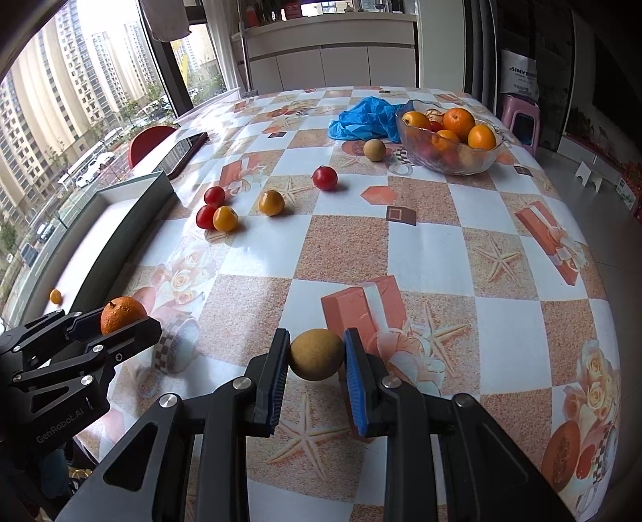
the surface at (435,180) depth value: 21.9 centimeters
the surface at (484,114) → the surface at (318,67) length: 130.4 centimeters
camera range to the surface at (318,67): 113.3 centimeters
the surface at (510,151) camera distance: 23.3 centimeters
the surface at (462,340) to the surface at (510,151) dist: 30.1 centimeters
